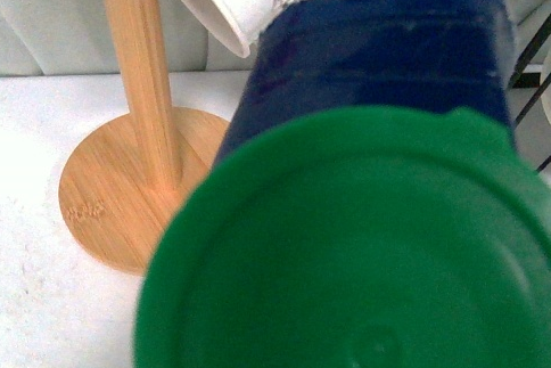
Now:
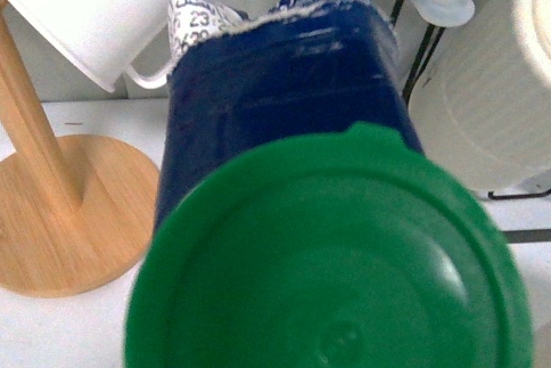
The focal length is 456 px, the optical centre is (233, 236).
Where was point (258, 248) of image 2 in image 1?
moved
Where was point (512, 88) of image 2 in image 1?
out of view
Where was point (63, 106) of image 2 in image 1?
hidden
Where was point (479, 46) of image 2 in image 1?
out of view
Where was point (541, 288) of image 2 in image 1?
out of view
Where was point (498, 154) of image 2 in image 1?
out of view
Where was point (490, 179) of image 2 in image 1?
out of view
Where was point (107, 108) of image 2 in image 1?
[188, 81]
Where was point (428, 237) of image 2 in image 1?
moved
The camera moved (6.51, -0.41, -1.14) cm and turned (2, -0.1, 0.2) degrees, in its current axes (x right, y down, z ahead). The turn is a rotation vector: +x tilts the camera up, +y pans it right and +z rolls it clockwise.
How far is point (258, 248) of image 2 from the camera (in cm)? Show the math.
Match in image 1: it moved, so can't triangulate
Depth by eye ~ 5.9 cm
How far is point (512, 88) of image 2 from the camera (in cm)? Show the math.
Match in image 1: out of view, so can't triangulate
Depth by eye ~ 16.3 cm
